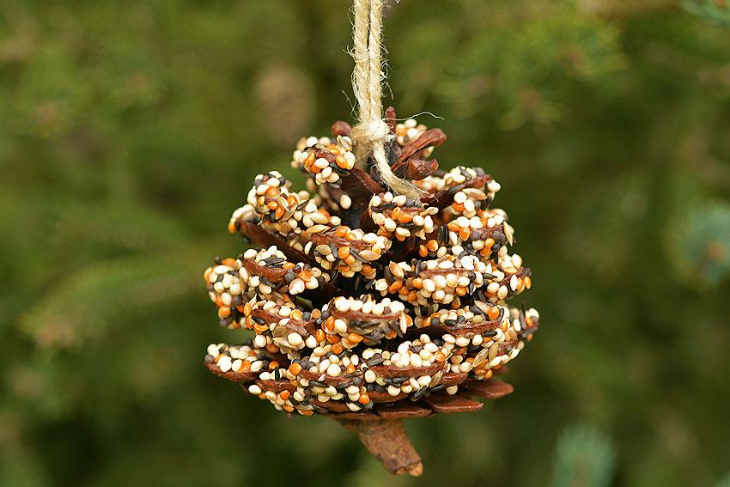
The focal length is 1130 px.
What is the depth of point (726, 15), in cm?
28.8
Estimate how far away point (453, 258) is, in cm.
24.7
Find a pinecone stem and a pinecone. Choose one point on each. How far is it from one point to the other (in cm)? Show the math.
Pinecone stem: at (387, 444), depth ≈ 25.7 cm
Pinecone: at (372, 290), depth ≈ 25.0 cm
Offset in the image plane ≈ 3.5 cm
Depth offset = 25.7 - 25.0 = 0.7 cm
Distance = sqrt(offset in the image plane^2 + depth offset^2) = sqrt(3.5^2 + 0.7^2) = 3.6 cm
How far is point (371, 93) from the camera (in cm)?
24.5
